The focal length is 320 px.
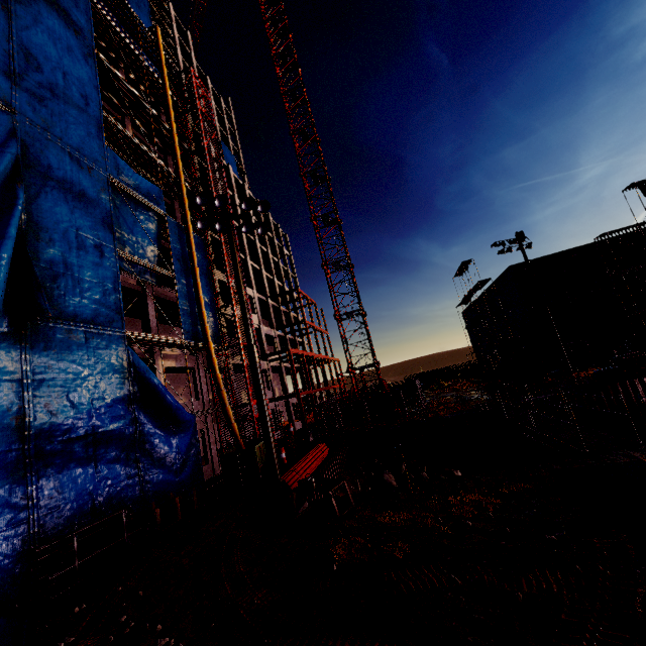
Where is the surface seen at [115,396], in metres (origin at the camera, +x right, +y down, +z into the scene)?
(-8.26, 2.92, 12.87)

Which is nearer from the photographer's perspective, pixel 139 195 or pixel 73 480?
pixel 73 480

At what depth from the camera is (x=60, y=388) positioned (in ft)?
35.7

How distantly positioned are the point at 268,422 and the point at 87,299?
346 inches

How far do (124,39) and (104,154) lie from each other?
1130 centimetres

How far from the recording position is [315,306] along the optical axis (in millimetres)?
46062

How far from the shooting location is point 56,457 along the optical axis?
10.2 meters

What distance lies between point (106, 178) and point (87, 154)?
1119 mm

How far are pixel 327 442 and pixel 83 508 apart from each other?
1498 centimetres

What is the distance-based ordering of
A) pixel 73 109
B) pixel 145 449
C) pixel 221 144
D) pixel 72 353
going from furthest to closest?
pixel 221 144, pixel 73 109, pixel 145 449, pixel 72 353

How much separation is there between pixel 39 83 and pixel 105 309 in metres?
9.72

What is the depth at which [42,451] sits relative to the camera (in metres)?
9.88

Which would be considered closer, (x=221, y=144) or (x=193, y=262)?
(x=193, y=262)

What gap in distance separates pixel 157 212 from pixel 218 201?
9456mm

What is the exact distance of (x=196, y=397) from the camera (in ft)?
69.6

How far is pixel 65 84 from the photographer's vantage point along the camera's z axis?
14688 mm

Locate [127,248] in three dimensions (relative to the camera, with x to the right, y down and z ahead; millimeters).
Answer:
(-9958, -3783, 16469)

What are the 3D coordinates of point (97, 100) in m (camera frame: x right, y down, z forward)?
(-11.50, -11.35, 16.47)

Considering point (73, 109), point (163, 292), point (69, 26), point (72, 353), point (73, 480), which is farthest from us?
point (163, 292)

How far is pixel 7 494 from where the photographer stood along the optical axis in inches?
346

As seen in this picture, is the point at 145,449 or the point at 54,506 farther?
the point at 145,449

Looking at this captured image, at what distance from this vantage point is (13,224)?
10.4 m

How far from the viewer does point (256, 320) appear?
112ft
